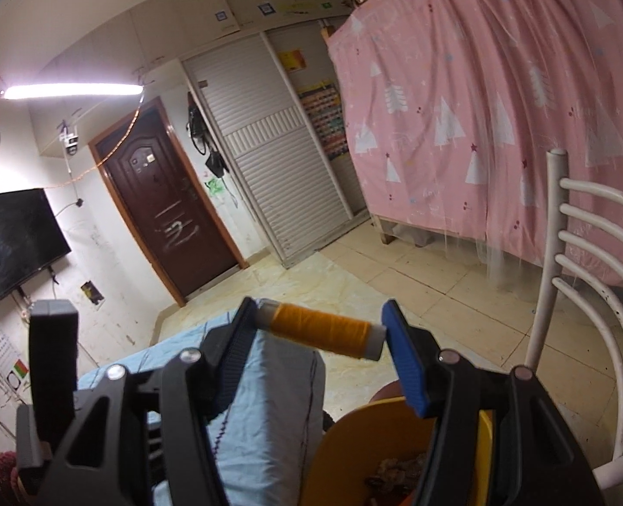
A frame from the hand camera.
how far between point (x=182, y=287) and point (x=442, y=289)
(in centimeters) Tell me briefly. Measured in 3D, the distance from point (x=182, y=287) to point (x=442, y=289) is 251.0 cm.
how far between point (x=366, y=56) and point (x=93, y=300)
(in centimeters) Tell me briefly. Measured in 3D, the distance from point (x=366, y=56) to point (x=93, y=300) is 250.4 cm.
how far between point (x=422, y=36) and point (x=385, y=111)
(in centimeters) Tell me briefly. Measured in 3D, the distance from point (x=422, y=36) to point (x=385, y=111) is 50.5 cm.
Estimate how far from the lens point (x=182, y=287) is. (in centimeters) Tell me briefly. In this image, the depth of point (x=182, y=287) is roughly 265.8 cm.
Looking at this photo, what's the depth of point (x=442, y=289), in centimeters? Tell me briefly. The camera sees point (x=442, y=289) at a depth of 128.6 cm.
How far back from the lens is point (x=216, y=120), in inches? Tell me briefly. Point (x=216, y=120) is at a depth of 71.3 in.
